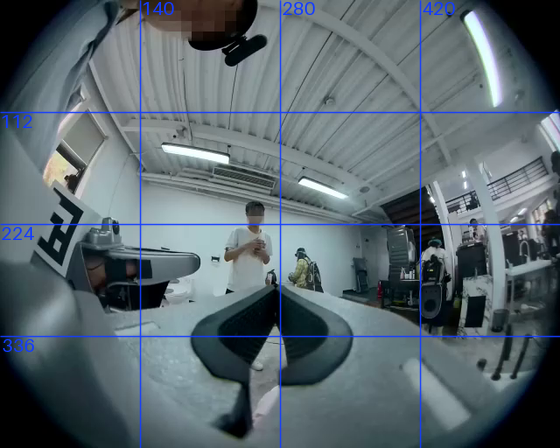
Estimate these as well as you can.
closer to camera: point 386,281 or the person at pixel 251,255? The person at pixel 251,255.
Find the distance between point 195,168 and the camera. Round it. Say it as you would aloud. Two hundred sixty centimetres.
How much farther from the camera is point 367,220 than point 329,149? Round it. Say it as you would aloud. Two hundred six centimetres.
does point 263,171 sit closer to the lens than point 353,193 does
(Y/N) Y.
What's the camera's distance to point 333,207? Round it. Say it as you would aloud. Three hundred eighty-four centimetres.
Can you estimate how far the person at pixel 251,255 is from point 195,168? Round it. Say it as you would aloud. Two hundred fifty-nine centimetres.
